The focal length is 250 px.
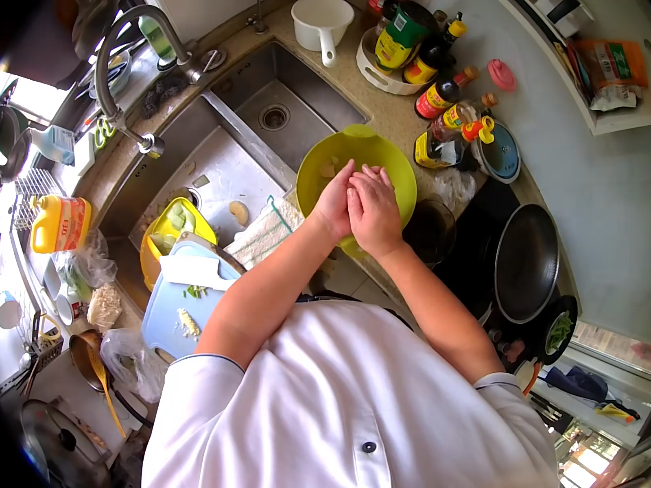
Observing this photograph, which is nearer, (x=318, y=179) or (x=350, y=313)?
(x=350, y=313)

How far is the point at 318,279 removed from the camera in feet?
4.237

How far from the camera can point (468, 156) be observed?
0.558m

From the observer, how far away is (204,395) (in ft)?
0.650

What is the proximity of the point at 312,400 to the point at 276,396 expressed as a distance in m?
0.036

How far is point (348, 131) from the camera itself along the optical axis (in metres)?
0.452

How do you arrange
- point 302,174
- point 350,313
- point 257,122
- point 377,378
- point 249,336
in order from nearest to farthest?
point 377,378, point 249,336, point 350,313, point 302,174, point 257,122

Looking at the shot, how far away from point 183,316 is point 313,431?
0.481m

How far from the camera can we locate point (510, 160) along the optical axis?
52.9 cm

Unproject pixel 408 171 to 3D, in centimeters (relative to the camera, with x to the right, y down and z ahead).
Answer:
(17.1, -15.1, 48.5)

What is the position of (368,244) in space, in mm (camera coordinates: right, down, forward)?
(67, 1, 390)

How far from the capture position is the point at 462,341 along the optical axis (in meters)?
0.315

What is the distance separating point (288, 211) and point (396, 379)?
16.25 inches

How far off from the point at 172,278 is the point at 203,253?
105 mm

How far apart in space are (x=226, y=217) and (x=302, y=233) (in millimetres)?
472

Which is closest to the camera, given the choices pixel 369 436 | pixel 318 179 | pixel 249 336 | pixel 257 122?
pixel 369 436

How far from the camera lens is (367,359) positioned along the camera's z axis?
28.0 cm

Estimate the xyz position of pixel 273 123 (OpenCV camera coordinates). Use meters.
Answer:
(-0.191, -0.428, 0.805)

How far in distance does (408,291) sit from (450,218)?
10.49 inches

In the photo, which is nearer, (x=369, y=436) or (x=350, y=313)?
(x=369, y=436)

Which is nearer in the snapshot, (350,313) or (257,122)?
(350,313)

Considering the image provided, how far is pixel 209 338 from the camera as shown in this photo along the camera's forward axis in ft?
0.950

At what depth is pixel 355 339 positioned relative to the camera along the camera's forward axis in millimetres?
313
